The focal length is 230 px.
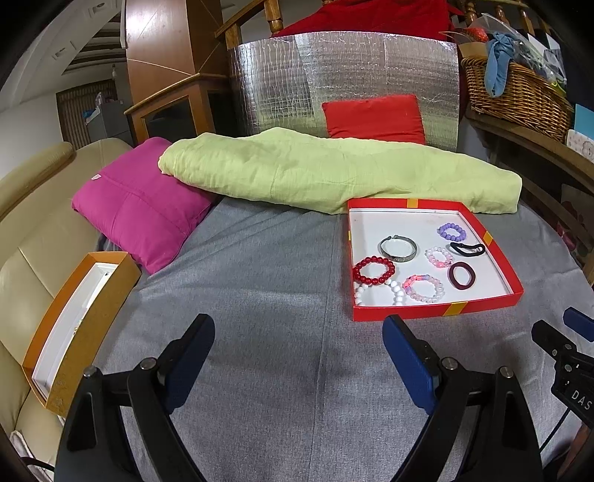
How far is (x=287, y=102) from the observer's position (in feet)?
2.79

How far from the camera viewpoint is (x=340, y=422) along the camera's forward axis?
174 mm

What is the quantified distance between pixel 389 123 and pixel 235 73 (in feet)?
2.35

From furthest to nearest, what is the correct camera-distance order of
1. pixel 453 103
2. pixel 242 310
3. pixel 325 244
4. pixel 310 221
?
pixel 453 103, pixel 310 221, pixel 325 244, pixel 242 310

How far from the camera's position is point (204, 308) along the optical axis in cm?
31.3

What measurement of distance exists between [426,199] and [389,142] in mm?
265

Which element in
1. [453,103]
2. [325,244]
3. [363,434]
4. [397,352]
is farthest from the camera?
[453,103]

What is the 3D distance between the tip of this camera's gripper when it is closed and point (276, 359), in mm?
141

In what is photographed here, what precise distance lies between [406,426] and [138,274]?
520 millimetres

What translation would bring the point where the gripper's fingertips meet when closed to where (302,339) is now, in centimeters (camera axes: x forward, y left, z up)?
(12.9, -0.7, -6.7)

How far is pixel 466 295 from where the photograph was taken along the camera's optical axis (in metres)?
0.25

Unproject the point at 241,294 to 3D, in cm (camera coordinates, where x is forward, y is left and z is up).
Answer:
(32.7, 8.2, -5.9)

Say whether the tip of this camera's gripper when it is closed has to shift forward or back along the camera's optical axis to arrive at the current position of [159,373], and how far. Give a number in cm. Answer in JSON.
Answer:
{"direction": "back", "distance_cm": 7.1}

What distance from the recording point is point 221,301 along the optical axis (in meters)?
0.32

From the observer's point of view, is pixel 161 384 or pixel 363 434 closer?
pixel 161 384

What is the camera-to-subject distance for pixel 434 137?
792mm

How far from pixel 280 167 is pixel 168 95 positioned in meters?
0.73

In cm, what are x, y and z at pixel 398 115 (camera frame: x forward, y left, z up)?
(72.9, -41.2, 56.5)

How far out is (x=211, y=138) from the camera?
0.48 meters

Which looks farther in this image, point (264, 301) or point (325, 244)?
point (325, 244)

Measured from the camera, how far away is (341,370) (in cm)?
21.9

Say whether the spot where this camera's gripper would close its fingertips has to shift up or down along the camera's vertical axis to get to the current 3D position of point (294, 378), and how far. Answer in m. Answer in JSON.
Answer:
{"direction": "down", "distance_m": 0.099}

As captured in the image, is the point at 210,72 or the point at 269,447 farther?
the point at 210,72

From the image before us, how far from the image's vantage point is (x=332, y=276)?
33.5cm

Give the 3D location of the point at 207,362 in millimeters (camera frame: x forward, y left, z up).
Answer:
(243, 110, -132)

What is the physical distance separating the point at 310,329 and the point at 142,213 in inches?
16.67

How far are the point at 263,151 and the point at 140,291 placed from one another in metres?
0.41
